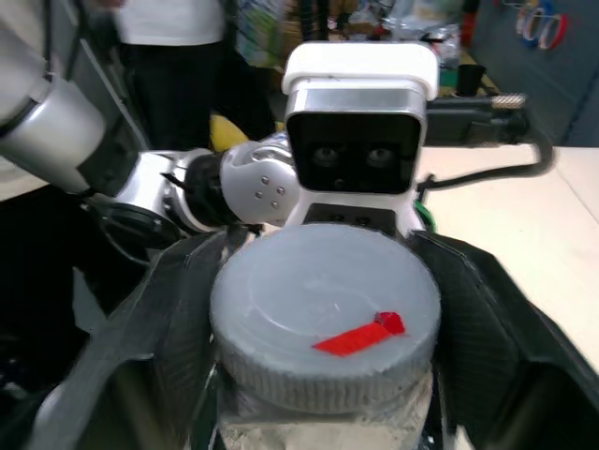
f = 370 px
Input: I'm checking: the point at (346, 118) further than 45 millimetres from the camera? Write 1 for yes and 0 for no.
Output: 1
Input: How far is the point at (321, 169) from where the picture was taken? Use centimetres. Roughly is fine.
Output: 14
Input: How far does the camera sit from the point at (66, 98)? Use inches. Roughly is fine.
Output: 9
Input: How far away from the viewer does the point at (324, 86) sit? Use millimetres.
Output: 112
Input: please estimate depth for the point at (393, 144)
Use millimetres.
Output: 115
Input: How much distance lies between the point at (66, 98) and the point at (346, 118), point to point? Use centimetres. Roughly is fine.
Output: 21
